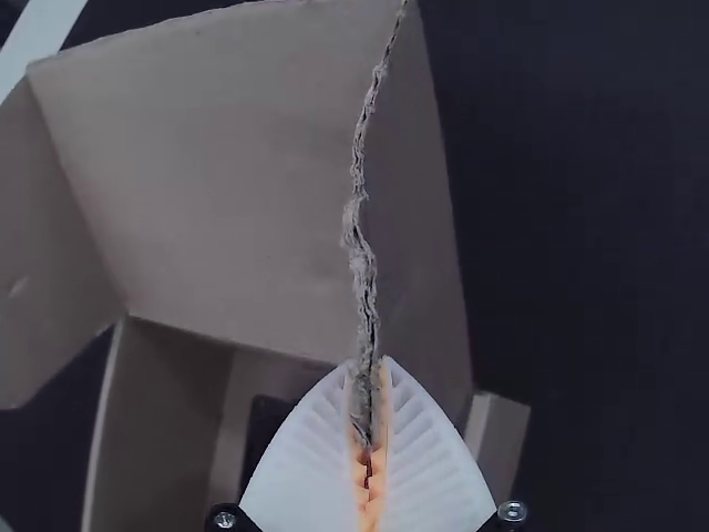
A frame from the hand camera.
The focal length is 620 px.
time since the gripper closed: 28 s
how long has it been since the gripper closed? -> 28 seconds
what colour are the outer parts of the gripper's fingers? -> they're white.
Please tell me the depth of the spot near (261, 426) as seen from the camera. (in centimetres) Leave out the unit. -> 29.0
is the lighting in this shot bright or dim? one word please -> dim
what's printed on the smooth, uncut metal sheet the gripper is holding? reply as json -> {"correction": "the gripper is holding the rough, torn-looking edge of a cardboard flap, not a smooth metal sheet", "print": null}
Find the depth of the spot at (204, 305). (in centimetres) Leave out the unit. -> 24.3
